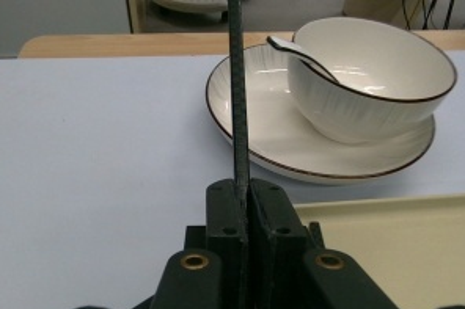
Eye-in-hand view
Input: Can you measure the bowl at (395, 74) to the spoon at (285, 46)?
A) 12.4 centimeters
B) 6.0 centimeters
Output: A) 12.4 centimeters
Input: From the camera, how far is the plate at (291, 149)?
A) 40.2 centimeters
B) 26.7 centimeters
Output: B) 26.7 centimeters
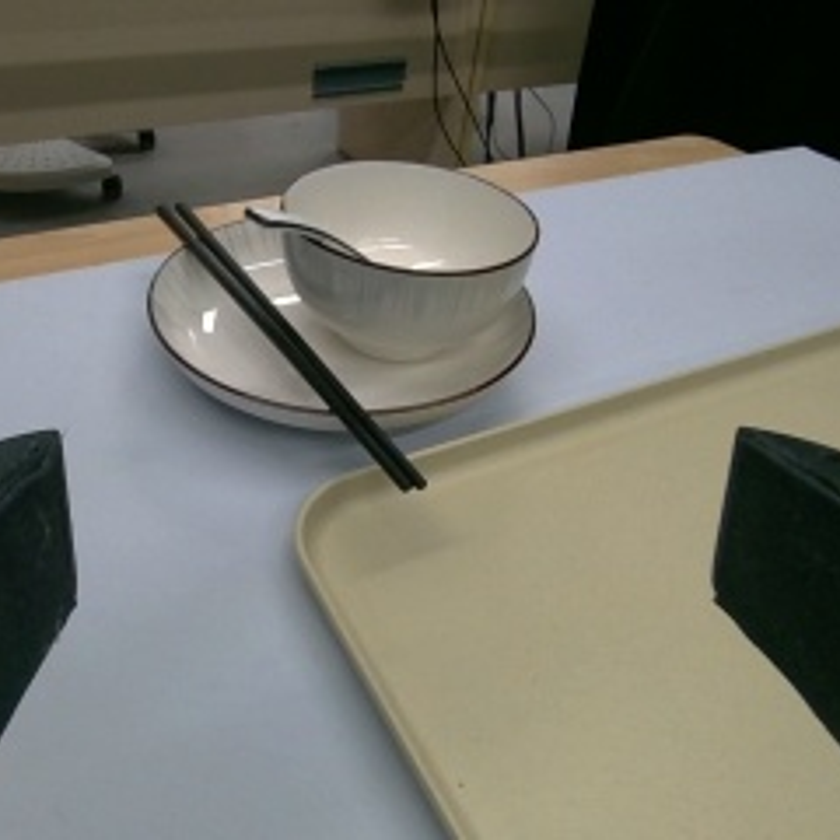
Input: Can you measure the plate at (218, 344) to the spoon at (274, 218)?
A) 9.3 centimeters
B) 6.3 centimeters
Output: A) 9.3 centimeters
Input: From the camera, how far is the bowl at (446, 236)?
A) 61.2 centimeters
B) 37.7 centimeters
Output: B) 37.7 centimeters
